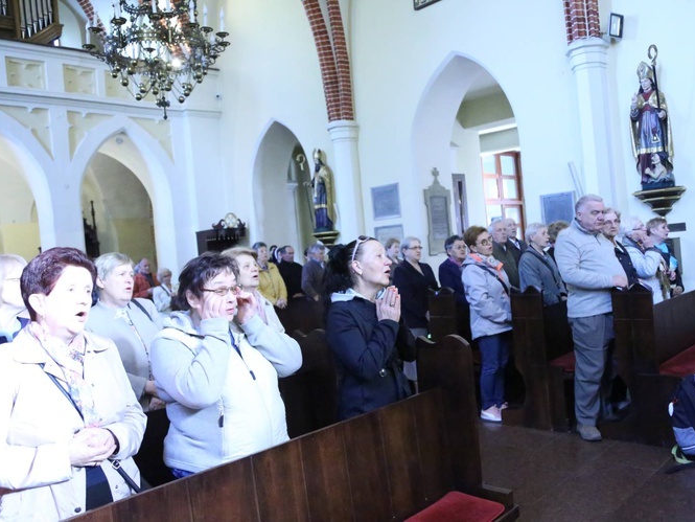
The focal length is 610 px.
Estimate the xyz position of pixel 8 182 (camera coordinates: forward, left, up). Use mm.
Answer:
(13379, 7412, 1716)

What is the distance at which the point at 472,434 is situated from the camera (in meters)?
2.47

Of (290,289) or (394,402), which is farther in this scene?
(290,289)

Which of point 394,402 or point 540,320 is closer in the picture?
point 394,402

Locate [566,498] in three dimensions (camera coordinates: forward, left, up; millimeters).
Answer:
(3116, -1122, -1212)

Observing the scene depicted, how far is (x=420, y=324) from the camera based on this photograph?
5.19 m

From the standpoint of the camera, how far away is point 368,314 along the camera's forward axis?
2.45m

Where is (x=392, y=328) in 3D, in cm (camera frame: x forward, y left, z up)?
(233, -17, -26)

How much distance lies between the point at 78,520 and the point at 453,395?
1516 millimetres

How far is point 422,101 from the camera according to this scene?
8.76 m

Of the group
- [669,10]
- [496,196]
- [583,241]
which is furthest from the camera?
[496,196]

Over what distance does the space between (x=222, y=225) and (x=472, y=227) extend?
7.19m

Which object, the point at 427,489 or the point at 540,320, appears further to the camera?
the point at 540,320

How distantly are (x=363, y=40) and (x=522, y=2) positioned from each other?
267 centimetres

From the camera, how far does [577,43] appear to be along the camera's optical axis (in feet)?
22.1

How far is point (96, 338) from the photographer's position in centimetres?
179

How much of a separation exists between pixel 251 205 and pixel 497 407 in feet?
25.5

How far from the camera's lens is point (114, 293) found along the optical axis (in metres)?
2.89

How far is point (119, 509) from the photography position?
4.98 feet

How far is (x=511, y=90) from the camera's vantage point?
7.71 m

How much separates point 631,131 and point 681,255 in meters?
1.47

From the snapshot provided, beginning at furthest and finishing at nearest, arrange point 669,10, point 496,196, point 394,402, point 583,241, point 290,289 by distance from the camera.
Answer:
point 496,196 > point 290,289 > point 669,10 > point 583,241 > point 394,402

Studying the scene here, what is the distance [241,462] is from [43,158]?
926 cm
